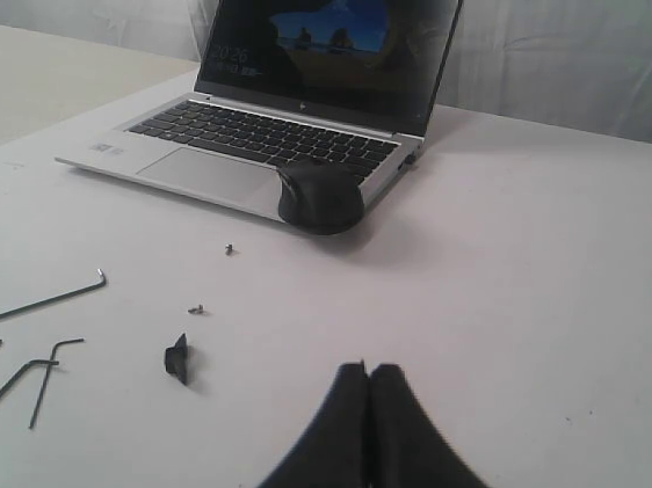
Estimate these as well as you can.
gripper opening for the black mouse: 6.7 centimetres
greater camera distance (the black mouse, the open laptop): the open laptop
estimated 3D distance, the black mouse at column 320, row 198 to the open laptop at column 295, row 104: 24.7 centimetres
